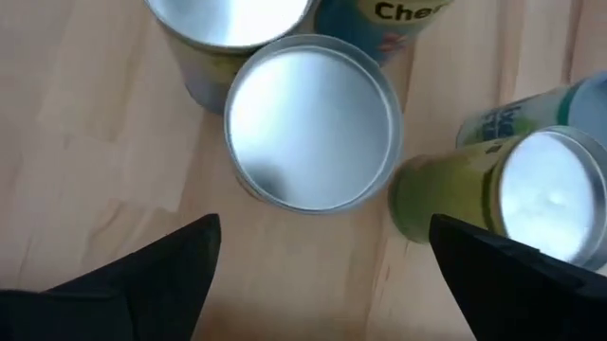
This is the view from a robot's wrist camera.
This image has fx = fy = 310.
With the camera's leftward direction counted as positive, is the sideways correction the gripper needs to line up with the silver-topped can at pixel (218, 29) positive or negative? -> positive
Measuring horizontal pixel position from the image's left edge, is the silver-topped can at pixel (218, 29) farther from that edge than the green-sided can at pixel (572, 105)? -> no
Is the claim 'the green-sided can at pixel (572, 105) is not on the left side of the photo' correct? -> yes
With equal real widths, which would appear wider in the image: the silver-topped can at pixel (218, 29) or the green-sided can at pixel (572, 105)? -> the silver-topped can
Consider two claims. First: the silver-topped can at pixel (218, 29) is farther from the lens than the green-sided can at pixel (572, 105). Second: the green-sided can at pixel (572, 105) is farther from the lens than the silver-topped can at pixel (218, 29). Which one is correct, the first claim or the second claim? -> the second claim
